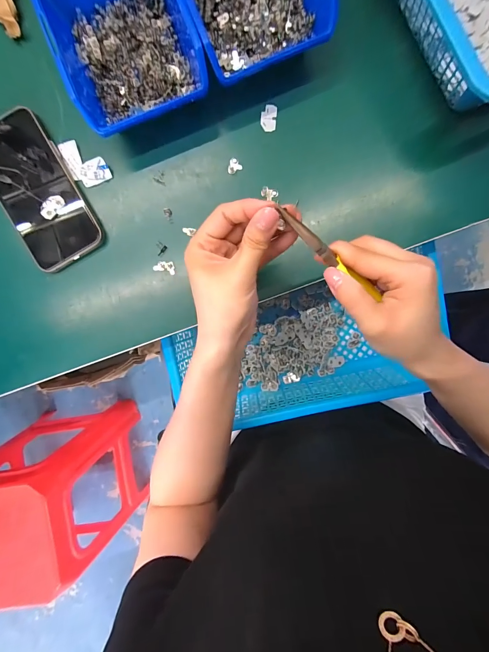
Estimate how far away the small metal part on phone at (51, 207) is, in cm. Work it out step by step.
Edge pixels: (42, 216), (62, 197)
Physical size across the line of sight ≈ 2.9 cm
Apparent size = √((62 - 42)² + (216 - 197)²) = 28 px
Focal length ≈ 310 px
Depth = focal length × physical size / apparent size = 310 × 2.9 / 28 = 32.1 cm
